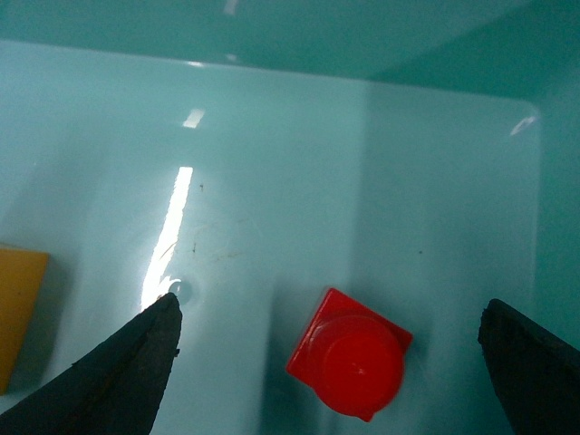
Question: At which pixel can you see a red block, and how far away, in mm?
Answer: 349,366, 100 mm

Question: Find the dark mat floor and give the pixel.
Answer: Not in this picture

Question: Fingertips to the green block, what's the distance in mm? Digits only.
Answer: Can't see any green block

